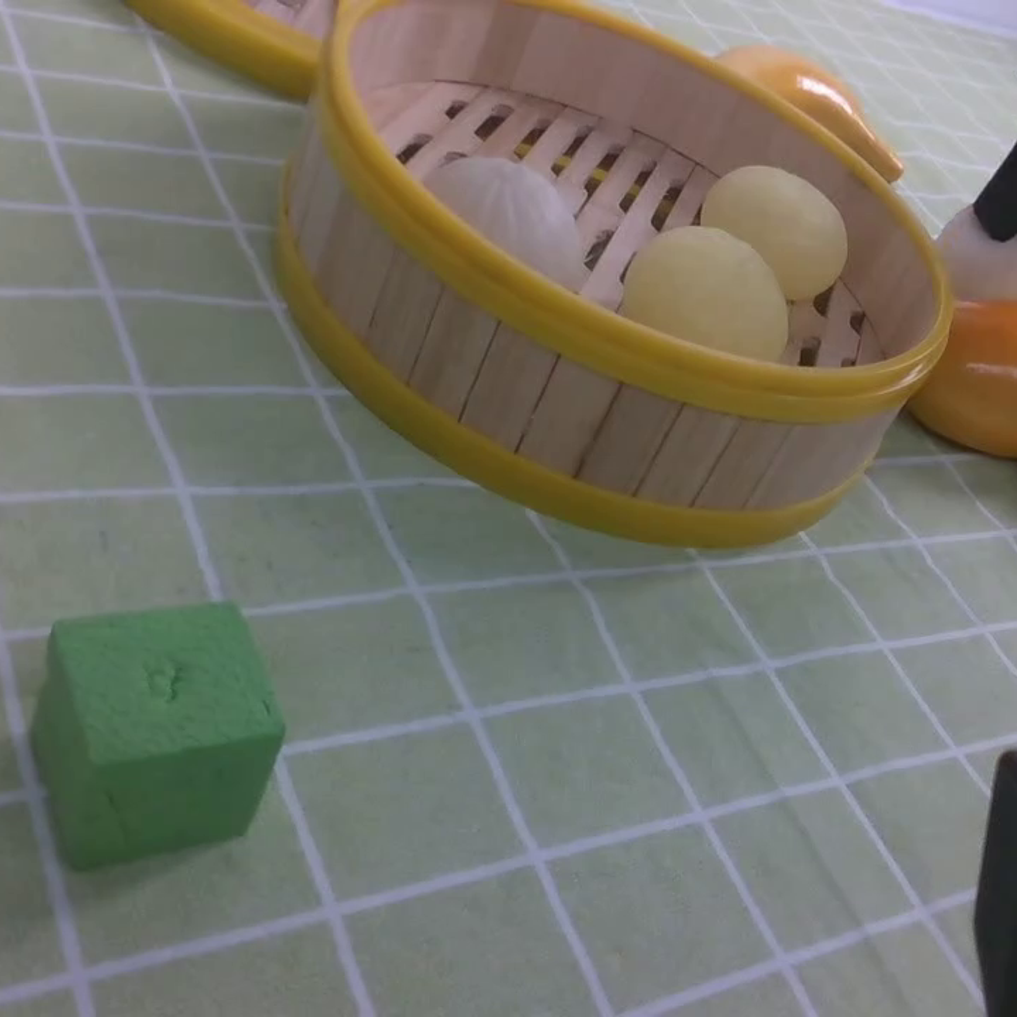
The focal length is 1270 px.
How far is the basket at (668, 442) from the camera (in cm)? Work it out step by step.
True size ≈ 19.1 cm
Edges: (308, 128), (892, 420)
Apparent size = √((892 − 308)² + (420 − 128)²) = 653 px
Distance = focal length × true size / apparent size = 1270 × 19.1 / 653 = 37.1 cm
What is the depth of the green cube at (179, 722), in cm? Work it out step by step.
True size ≈ 4.8 cm
Edges: (34, 754), (274, 702)
Apparent size = √((274 − 34)² + (754 − 702)²) = 246 px
Distance = focal length × true size / apparent size = 1270 × 4.8 / 246 = 24.8 cm
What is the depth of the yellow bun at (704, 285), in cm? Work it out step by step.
True size ≈ 4.9 cm
Edges: (630, 263), (786, 310)
Apparent size = √((786 − 630)² + (310 − 263)²) = 163 px
Distance = focal length × true size / apparent size = 1270 × 4.9 / 163 = 38.2 cm
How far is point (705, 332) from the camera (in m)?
0.373
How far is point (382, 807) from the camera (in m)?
0.276
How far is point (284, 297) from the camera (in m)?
0.384
